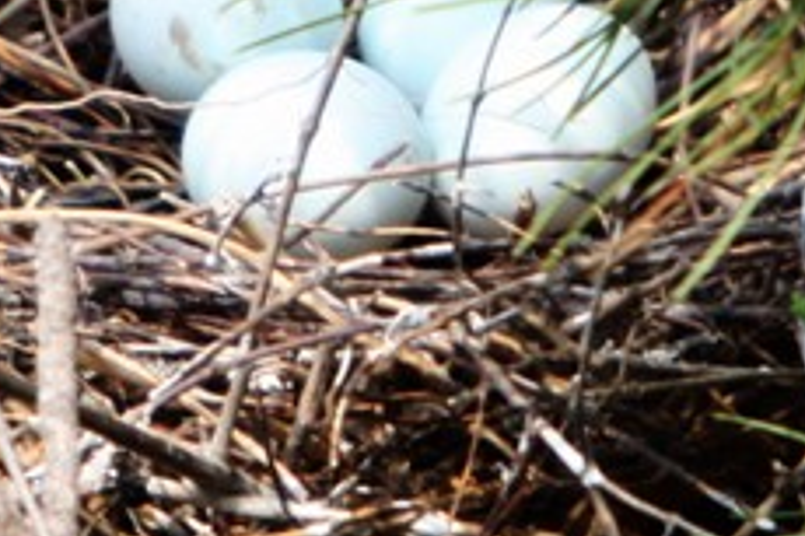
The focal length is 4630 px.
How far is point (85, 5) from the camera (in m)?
0.968
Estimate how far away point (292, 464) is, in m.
0.781
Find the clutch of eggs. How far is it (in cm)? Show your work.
Pixel: (414, 43)
Edges: (113, 29), (652, 113)
Span in pixels = √((652 - 113)² + (113 - 29)²) = 546 px
Real span ≈ 10.2 cm
Depth = focal length × real span / span in pixels = 4630 × 10.2 / 546 = 86.5 cm
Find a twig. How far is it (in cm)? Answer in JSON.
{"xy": [57, 387], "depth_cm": 66.6}
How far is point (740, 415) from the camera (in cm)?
80.2
